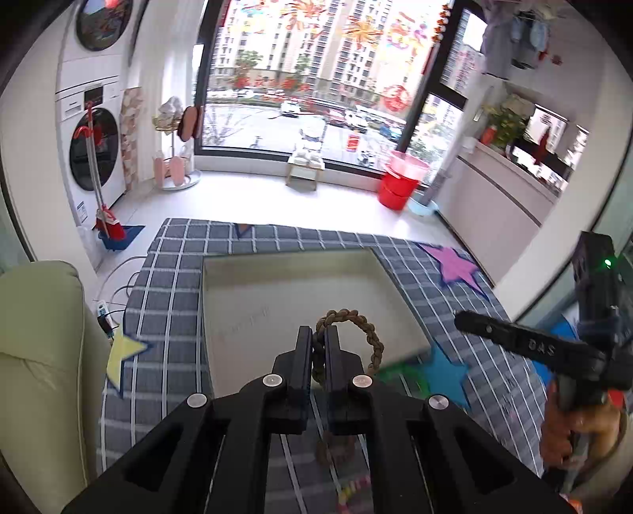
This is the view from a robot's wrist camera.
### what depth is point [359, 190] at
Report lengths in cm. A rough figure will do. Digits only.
210

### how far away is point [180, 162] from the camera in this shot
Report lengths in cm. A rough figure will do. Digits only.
138

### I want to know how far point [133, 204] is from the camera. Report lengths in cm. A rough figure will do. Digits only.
126

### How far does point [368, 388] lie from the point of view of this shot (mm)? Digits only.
74

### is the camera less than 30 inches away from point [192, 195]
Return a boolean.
false

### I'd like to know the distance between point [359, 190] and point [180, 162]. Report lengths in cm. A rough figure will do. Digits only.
151

